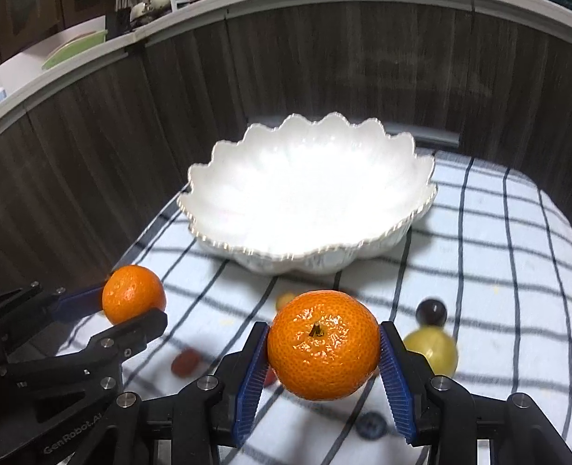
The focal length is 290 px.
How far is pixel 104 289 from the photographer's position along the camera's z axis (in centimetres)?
15.3

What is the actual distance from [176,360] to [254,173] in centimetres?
27.1

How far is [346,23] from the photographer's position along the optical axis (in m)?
0.505

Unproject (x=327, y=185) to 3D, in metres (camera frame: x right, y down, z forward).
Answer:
(0.054, -0.063, 0.374)

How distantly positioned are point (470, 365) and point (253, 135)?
1.283ft

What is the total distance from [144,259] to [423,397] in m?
0.350

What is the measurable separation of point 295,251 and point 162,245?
17.9cm

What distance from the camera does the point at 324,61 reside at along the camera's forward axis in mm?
594

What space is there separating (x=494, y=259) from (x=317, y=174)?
0.839ft

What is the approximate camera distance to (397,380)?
0.075 metres

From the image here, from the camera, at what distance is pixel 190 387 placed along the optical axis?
0.239 feet

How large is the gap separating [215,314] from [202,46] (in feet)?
2.503

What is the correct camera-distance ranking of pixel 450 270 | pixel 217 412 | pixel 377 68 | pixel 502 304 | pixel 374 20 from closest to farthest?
pixel 217 412 < pixel 502 304 < pixel 450 270 < pixel 374 20 < pixel 377 68

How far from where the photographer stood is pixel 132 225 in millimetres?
929

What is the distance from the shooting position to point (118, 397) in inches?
2.57

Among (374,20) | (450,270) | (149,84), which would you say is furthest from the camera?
(149,84)

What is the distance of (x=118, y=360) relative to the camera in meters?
0.106

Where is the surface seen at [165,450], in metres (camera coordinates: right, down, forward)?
(-0.104, 0.169, 0.164)

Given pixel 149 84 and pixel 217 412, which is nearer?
pixel 217 412

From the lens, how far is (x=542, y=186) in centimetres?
51.2

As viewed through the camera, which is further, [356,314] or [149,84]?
[149,84]

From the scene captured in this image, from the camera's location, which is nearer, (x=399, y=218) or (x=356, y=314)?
(x=356, y=314)

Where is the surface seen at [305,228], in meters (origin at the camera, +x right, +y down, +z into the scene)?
(0.022, -0.005, 0.321)
